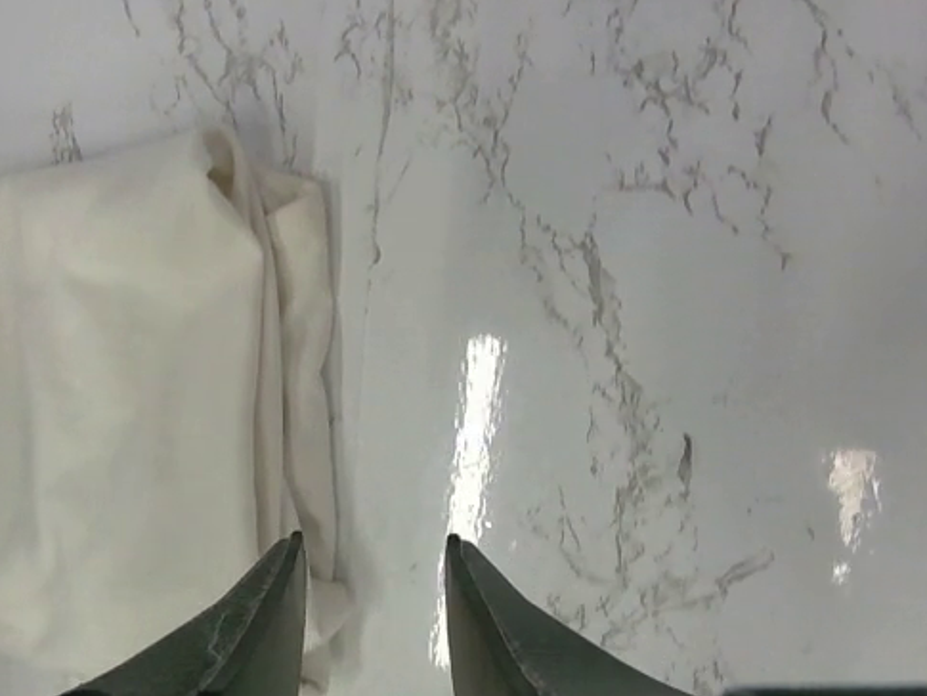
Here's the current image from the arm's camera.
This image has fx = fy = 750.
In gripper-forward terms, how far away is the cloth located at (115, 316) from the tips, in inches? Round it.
approx. 6 in

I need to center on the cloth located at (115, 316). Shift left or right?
left

